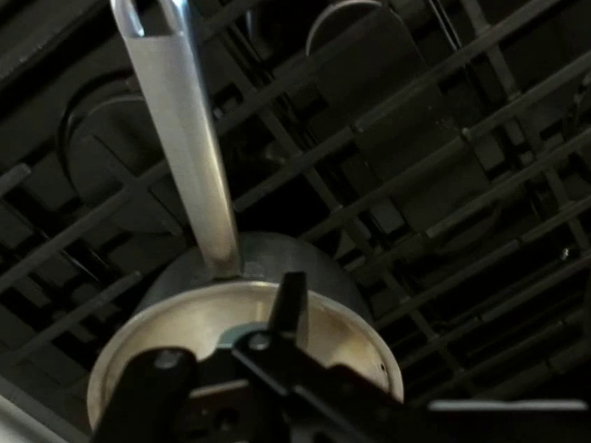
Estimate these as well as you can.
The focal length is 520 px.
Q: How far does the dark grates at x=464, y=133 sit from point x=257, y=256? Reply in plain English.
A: Between point x=257, y=256 and the dark grates at x=464, y=133, the distance is 166 millimeters.
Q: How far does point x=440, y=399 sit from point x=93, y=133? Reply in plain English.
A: Between point x=93, y=133 and point x=440, y=399, the distance is 379 millimeters.
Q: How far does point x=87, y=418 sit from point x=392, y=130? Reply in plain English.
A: Between point x=392, y=130 and point x=87, y=418, the distance is 365 millimeters.
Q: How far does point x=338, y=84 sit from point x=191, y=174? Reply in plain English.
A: Between point x=191, y=174 and point x=338, y=84, the distance is 158 millimeters.
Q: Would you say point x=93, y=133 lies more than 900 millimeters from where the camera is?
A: No.
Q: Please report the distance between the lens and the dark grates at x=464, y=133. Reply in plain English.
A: In this image, the depth of the dark grates at x=464, y=133 is roughly 351 millimeters.
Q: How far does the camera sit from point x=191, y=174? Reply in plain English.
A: The depth of point x=191, y=174 is 257 millimeters.
